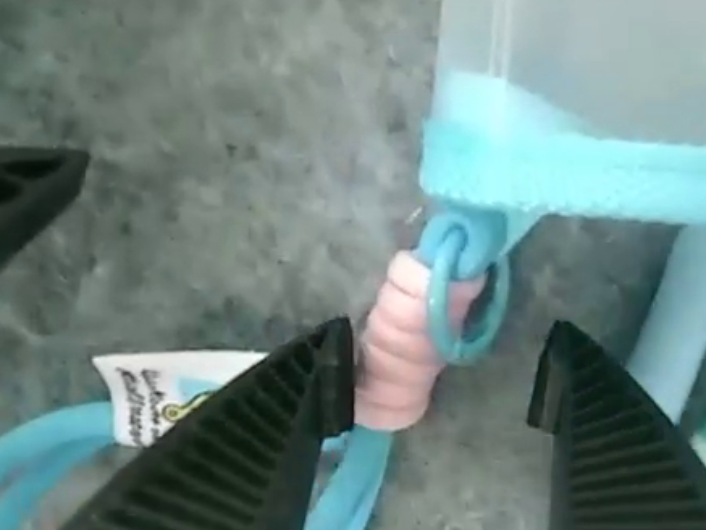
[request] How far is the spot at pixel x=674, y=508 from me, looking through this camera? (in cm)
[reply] 8.6 cm.
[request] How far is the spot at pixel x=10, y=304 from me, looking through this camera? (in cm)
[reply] 13.4 cm.
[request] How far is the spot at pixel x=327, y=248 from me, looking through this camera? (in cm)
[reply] 12.6 cm.
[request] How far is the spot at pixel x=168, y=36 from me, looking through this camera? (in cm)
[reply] 11.9 cm.
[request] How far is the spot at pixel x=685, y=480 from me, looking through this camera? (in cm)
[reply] 9.0 cm.
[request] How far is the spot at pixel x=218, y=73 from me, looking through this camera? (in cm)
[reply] 11.9 cm.
